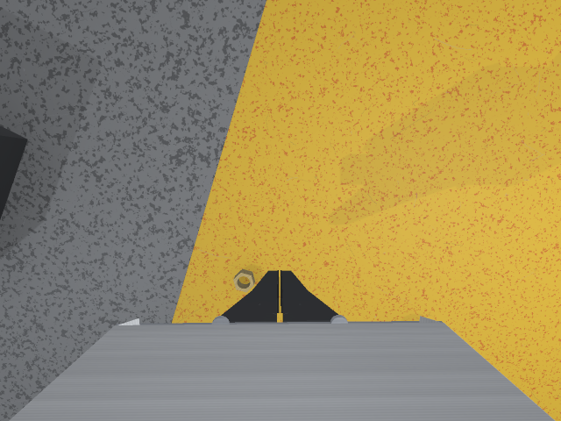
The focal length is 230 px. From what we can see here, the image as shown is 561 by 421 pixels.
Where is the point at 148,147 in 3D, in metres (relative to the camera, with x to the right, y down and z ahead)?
(-0.087, -0.041, 0.154)

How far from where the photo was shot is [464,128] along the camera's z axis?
15.1 cm

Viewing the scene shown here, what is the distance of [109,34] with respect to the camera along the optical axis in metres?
0.144

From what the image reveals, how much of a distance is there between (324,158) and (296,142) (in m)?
0.021

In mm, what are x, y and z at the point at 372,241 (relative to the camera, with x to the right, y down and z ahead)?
(64, 22, 163)

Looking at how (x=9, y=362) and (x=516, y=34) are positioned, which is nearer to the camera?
(x=516, y=34)

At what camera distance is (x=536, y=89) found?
0.148 metres

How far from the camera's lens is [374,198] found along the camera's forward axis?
158 millimetres

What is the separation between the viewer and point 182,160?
155 millimetres

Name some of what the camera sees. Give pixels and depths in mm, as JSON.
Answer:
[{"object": "nut", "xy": [244, 286], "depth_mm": 165}]

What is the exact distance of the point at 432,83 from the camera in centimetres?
14.8

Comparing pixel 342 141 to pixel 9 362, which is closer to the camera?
pixel 342 141

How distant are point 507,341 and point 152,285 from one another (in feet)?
0.866

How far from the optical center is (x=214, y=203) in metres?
0.159

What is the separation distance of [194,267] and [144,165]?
0.253ft

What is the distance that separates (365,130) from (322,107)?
0.103ft

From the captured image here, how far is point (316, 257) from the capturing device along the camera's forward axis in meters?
0.165
